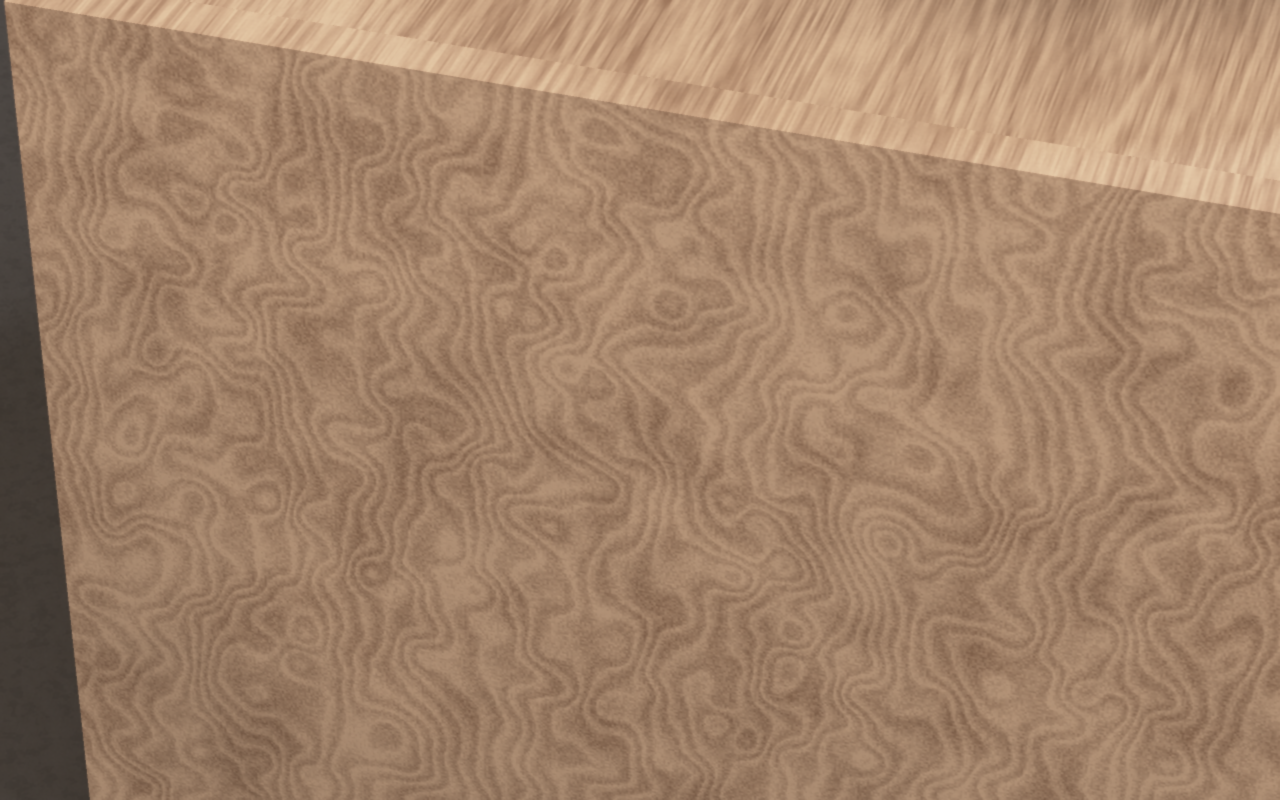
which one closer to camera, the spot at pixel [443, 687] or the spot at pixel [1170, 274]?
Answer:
the spot at pixel [1170, 274]
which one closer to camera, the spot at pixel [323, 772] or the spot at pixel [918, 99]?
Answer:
the spot at pixel [918, 99]
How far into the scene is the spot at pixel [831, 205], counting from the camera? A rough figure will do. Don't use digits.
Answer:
five hundred twenty-five millimetres
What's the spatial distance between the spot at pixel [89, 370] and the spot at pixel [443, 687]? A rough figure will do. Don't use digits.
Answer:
eighty-four millimetres
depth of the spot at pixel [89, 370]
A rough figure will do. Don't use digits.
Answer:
five hundred eighty-nine millimetres
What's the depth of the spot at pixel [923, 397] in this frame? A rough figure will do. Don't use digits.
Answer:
five hundred forty-one millimetres
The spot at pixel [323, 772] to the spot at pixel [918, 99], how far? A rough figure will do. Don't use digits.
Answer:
one hundred eighty-two millimetres
